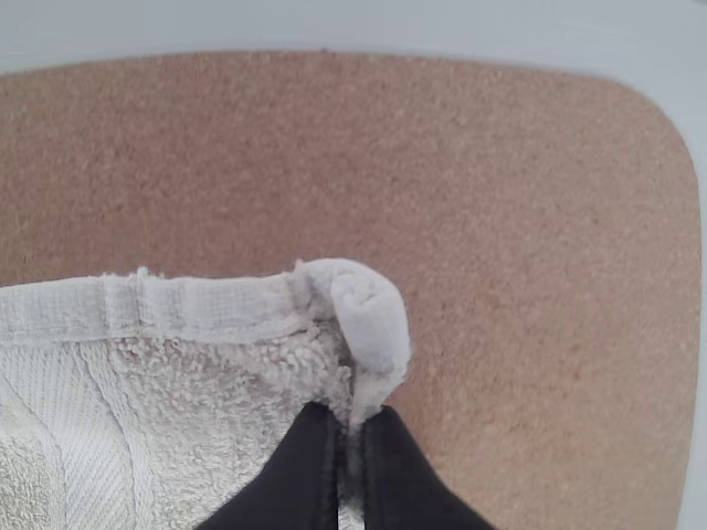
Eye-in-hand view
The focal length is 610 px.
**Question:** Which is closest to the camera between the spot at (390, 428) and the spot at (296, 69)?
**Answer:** spot at (390, 428)

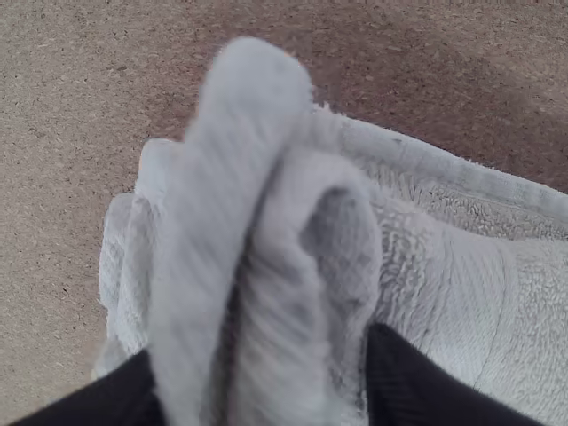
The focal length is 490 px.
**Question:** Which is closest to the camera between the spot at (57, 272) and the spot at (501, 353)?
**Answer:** spot at (501, 353)

